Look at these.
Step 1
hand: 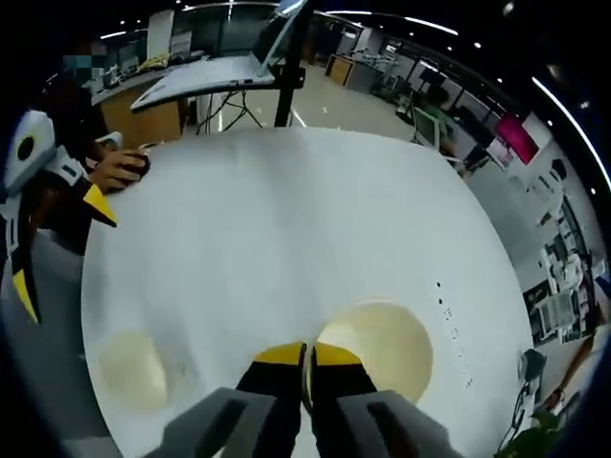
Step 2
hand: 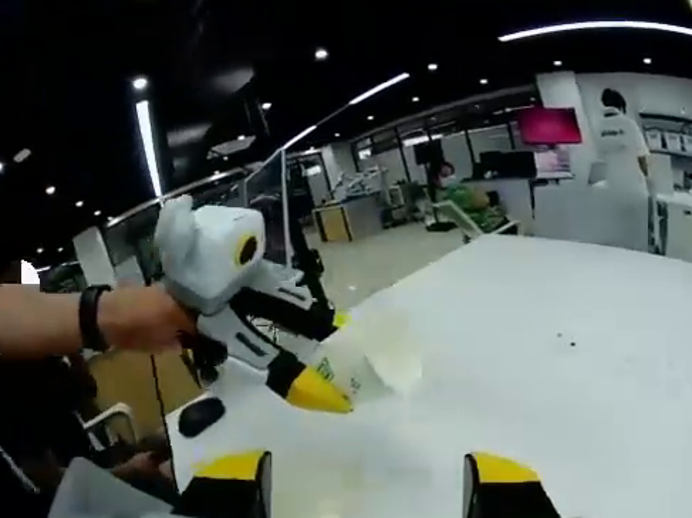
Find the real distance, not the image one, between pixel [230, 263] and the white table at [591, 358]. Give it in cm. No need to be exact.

About 49 cm

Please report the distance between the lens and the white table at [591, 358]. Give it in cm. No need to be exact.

About 32 cm

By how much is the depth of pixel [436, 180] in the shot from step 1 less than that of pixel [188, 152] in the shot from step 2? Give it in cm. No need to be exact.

351 cm

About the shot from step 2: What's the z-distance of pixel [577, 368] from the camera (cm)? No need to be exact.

About 32 cm

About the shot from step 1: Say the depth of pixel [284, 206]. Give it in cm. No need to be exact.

About 32 cm

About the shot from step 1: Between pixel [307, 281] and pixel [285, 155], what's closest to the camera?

Pixel [307, 281]

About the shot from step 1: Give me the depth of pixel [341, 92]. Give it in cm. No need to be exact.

About 301 cm

